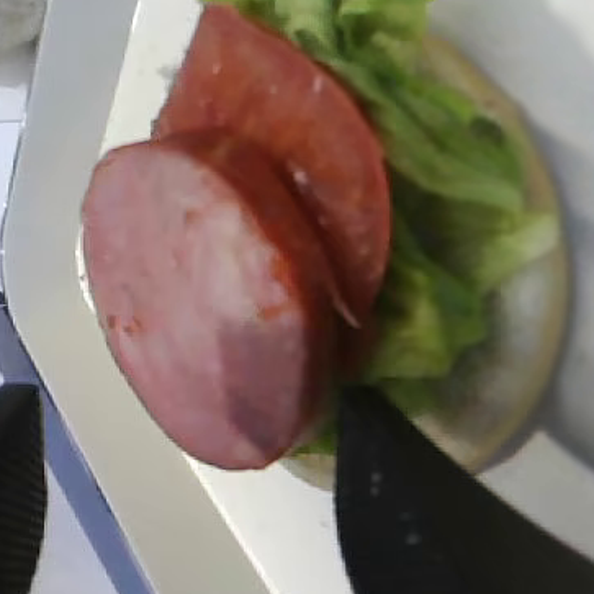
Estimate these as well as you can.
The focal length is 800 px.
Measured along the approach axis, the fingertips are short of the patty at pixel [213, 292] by 0.017 meters.
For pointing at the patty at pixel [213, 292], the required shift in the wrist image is up.
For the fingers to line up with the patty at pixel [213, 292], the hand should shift 0.004 meters right.
